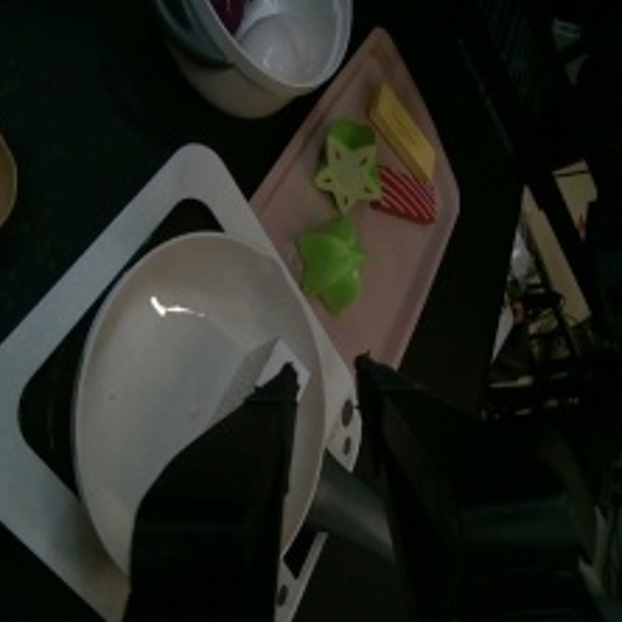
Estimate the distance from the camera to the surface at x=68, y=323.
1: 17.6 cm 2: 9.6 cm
1
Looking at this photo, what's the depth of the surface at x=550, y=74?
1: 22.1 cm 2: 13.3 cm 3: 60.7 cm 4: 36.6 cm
3
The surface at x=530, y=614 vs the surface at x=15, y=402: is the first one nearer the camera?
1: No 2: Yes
2
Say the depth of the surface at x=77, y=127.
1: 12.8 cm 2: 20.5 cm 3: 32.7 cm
2
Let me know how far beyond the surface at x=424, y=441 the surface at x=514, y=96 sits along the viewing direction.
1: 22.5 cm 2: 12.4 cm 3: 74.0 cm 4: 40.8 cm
4
